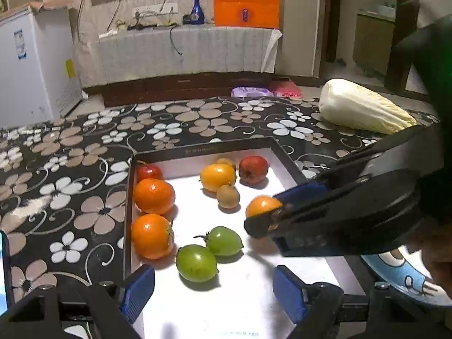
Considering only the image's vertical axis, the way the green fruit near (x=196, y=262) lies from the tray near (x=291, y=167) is down.
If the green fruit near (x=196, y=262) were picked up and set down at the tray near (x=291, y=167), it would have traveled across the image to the right.
